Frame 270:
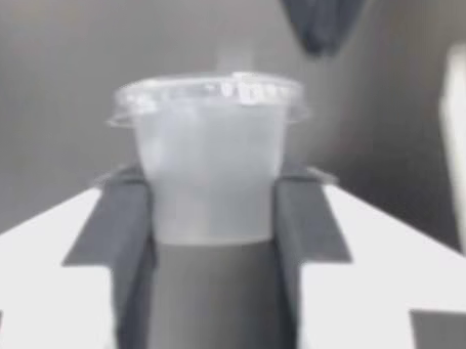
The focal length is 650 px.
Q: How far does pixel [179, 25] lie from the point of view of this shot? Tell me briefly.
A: 36.3 cm from the camera.
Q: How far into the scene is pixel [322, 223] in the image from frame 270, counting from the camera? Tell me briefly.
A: Estimated at 8.4 cm.
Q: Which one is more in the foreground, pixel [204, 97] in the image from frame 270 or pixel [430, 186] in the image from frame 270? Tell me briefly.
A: Pixel [204, 97] in the image from frame 270 is the nearer one.
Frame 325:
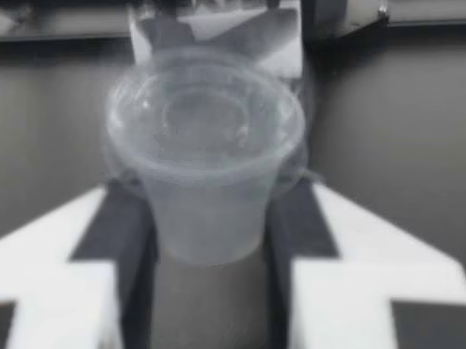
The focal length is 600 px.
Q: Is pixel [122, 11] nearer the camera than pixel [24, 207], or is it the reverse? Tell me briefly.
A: I'd say pixel [24, 207].
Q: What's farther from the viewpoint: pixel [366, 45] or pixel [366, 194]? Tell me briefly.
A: The farther one is pixel [366, 45].
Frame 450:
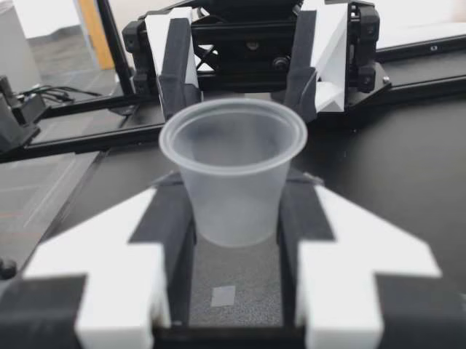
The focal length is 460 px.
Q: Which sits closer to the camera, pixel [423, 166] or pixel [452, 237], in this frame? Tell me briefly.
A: I'd say pixel [452, 237].
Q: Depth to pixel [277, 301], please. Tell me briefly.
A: About 35.1 cm from the camera.
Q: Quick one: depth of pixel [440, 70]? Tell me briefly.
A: Approximately 68.3 cm.
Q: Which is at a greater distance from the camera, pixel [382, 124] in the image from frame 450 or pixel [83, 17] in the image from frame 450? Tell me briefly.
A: Pixel [83, 17] in the image from frame 450, it's more distant.
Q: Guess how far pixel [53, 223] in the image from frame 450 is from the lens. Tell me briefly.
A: The camera is 53.3 cm from pixel [53, 223] in the image from frame 450.
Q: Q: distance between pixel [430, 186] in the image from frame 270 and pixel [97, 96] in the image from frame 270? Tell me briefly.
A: Estimated: 17.3 cm.
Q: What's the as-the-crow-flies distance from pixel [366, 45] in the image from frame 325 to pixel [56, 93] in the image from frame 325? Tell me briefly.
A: I get 24.2 cm.
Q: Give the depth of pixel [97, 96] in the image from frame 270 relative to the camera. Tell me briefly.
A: Depth: 34.0 cm.
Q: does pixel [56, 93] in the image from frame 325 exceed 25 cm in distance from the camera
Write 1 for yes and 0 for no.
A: 1
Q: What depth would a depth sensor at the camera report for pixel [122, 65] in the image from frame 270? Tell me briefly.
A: About 35.1 cm.
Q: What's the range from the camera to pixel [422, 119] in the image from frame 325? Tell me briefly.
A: Roughly 38.5 cm.
